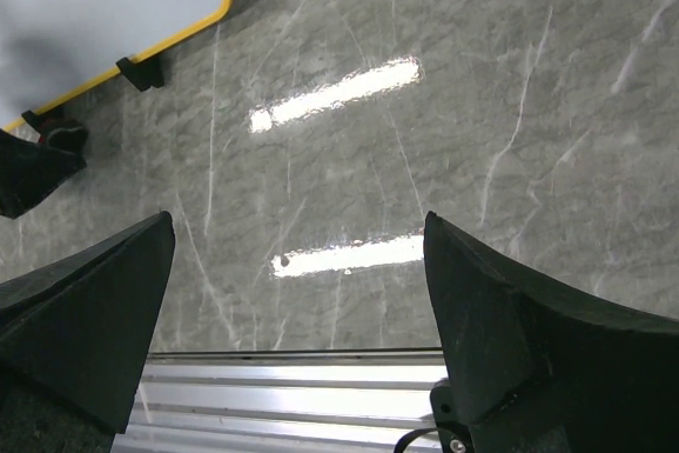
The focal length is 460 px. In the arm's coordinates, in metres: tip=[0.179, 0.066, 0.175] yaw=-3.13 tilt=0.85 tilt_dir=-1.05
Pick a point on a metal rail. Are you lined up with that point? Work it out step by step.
Metal rail: at (280, 393)
Spot straight below the gripper: (437, 161)
Error right in the image ≈ -0.118 m
Error up in the image ≈ -0.201 m
Image right, in the arm's axes = (cos(yaw), sin(yaw)) = (cos(-3.13), sin(-3.13)) = (-1.000, -0.012)
Image up, in the arm's axes = (-sin(yaw), cos(yaw)) = (0.012, -1.000)
Move = error right × image right + error up × image up = -0.118 × (-1.000, -0.012) + (-0.201) × (0.012, -1.000) = (0.116, 0.202) m
New position = tip + move = (0.179, 0.066) + (0.116, 0.202) = (0.295, 0.268) m
Length of the move = √(0.116² + 0.202²) = 0.233 m
Lined up (within 0.02 m)? 0.233 ≥ 0.02, so no
